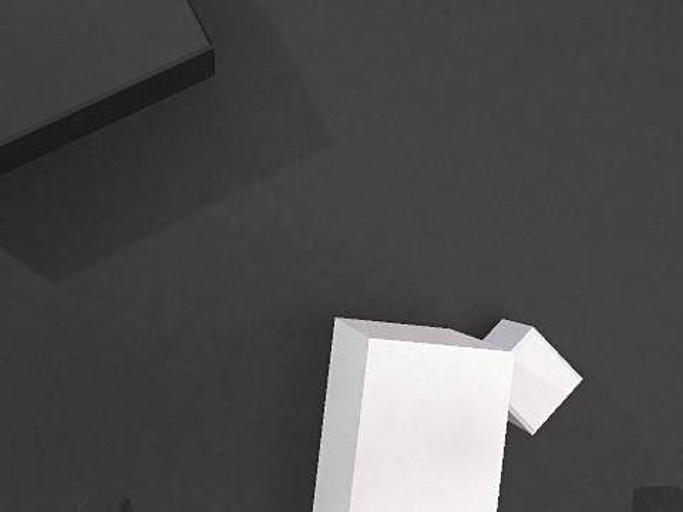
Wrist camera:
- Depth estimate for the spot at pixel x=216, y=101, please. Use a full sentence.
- By my estimate, the spot at pixel x=216, y=101 is 17.3 centimetres from the camera.
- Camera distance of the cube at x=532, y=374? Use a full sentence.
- In camera coordinates, the cube at x=532, y=374 has a depth of 17.0 centimetres.
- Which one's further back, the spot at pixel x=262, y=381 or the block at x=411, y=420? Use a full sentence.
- Ranking the spot at pixel x=262, y=381 and the block at x=411, y=420 by depth, the farther comes out as the spot at pixel x=262, y=381.
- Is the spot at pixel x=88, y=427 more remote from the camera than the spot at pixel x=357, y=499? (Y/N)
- Y
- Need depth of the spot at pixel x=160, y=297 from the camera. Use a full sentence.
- From the lens, the spot at pixel x=160, y=297 is about 17.1 centimetres away.
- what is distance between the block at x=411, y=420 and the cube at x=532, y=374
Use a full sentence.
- distance from the block at x=411, y=420 to the cube at x=532, y=374 is roughly 4.6 centimetres
